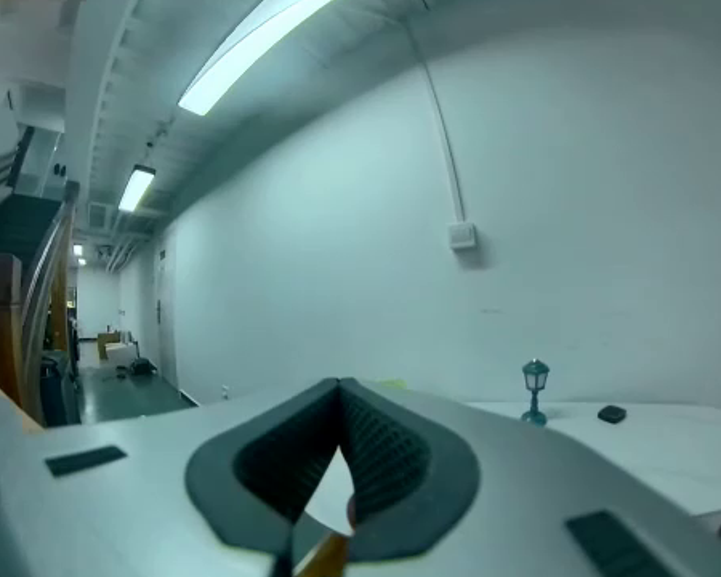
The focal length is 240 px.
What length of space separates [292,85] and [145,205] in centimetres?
276.5

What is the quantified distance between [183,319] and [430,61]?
2945mm

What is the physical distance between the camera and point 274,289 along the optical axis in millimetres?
1370

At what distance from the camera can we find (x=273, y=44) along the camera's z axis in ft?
2.261

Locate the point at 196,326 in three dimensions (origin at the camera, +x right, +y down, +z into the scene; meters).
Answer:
(-1.533, 0.390, 1.981)

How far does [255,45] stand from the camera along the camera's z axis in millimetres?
676

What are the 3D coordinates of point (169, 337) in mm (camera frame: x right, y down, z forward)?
(-2351, 672, 2471)

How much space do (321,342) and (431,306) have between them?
1.882 ft

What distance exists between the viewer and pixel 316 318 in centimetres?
120.3

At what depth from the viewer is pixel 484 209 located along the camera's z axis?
0.802m

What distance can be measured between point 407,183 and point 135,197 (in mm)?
2772

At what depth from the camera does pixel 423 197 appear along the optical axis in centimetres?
91.3

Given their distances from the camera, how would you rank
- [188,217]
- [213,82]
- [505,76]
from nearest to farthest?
1. [505,76]
2. [213,82]
3. [188,217]

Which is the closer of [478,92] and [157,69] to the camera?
[478,92]

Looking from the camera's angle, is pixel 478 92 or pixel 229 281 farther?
pixel 229 281

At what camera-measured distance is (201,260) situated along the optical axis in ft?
6.337

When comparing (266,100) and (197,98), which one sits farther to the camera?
(266,100)

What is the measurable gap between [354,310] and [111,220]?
404.5 cm

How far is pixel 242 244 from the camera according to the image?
155.0 centimetres

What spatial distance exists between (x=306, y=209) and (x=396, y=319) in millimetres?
747

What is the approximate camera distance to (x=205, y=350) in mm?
1882

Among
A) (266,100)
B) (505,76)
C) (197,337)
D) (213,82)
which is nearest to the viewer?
(505,76)

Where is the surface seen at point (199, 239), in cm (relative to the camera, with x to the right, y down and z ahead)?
(-152.7, -44.1, 196.4)
